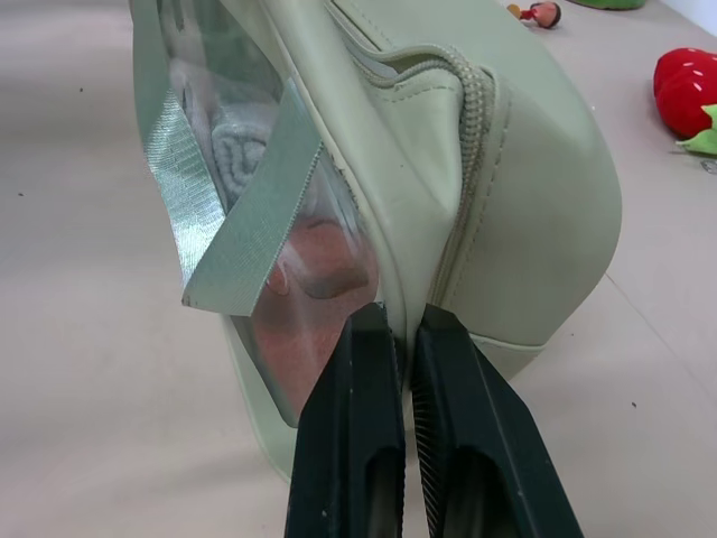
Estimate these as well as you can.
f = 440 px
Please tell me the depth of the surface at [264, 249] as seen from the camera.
123 millimetres
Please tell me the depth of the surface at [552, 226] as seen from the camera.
106 millimetres
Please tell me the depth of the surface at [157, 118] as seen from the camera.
189 millimetres
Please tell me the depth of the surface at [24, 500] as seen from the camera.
160 millimetres
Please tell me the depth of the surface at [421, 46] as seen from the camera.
96 millimetres
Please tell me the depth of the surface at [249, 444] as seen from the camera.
182 millimetres
